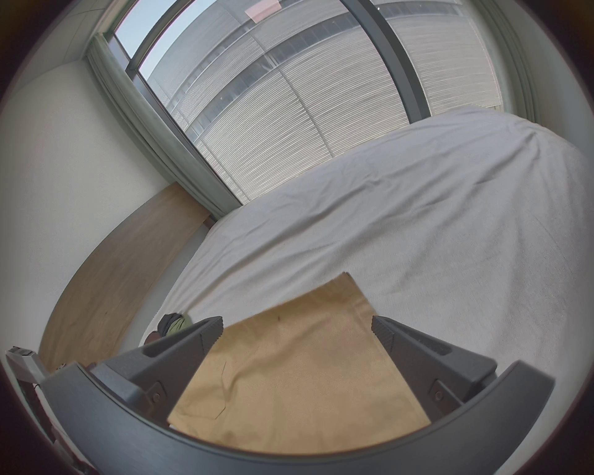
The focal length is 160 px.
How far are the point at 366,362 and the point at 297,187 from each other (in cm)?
72.1

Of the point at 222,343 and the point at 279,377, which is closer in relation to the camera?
the point at 279,377

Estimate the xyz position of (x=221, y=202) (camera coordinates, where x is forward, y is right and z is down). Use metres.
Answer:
(1.138, -0.568, -0.266)

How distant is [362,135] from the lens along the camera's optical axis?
841 mm

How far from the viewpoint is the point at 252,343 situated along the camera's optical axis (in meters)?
0.234

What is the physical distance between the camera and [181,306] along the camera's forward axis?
51.1cm

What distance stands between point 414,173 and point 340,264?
1.021 ft

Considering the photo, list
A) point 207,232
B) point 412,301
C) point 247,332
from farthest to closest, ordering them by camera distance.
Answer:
point 207,232
point 247,332
point 412,301

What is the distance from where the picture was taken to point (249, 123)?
87.2 centimetres

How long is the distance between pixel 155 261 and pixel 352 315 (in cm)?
108.1

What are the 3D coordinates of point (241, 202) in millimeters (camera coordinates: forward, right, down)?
(1238, -443, -287)

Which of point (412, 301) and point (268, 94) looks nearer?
point (412, 301)

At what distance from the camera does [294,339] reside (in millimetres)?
216

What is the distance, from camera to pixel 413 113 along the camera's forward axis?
0.630m

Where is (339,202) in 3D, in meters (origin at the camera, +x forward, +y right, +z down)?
(0.434, 0.121, -0.099)

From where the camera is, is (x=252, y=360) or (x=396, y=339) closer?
(x=396, y=339)

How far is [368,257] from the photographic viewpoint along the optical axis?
0.256m

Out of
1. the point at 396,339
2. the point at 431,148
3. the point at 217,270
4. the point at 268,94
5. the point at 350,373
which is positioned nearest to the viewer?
the point at 396,339

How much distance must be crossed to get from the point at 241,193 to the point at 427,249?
1.235 metres

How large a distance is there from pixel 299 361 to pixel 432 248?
0.824 feet

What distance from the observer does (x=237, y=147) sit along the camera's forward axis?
978 mm

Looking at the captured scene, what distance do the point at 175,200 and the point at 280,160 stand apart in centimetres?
82.0

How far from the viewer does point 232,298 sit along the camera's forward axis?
0.383 metres
